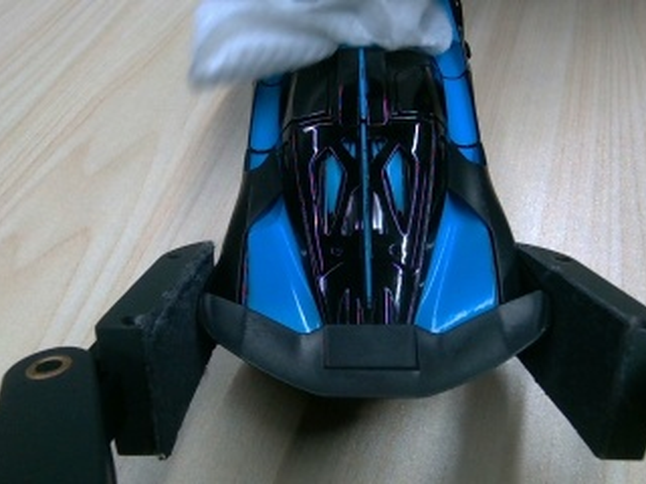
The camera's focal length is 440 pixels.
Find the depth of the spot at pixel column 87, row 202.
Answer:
14.1 centimeters
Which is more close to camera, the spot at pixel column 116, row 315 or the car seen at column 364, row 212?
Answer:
the spot at pixel column 116, row 315
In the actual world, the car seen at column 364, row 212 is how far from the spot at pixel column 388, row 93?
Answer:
3.0 centimeters
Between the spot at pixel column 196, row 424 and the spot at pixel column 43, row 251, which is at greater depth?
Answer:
the spot at pixel column 43, row 251
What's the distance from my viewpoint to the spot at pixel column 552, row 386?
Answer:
7.9 centimeters
